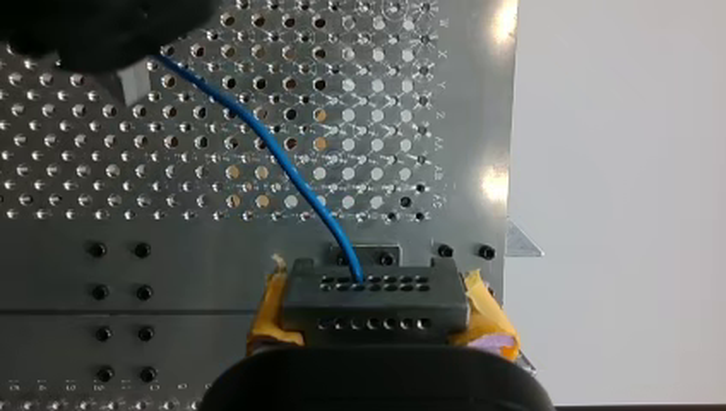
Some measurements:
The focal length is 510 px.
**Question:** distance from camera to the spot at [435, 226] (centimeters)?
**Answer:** 36.3 centimeters

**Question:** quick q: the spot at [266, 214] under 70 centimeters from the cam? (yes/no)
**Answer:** yes

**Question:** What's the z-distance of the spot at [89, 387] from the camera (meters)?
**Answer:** 0.372 meters

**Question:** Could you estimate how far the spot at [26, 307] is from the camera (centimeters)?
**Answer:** 36.3 centimeters

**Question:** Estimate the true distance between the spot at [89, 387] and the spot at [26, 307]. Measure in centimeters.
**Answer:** 7.2 centimeters

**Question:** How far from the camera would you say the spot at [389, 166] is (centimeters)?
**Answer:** 35.7 centimeters

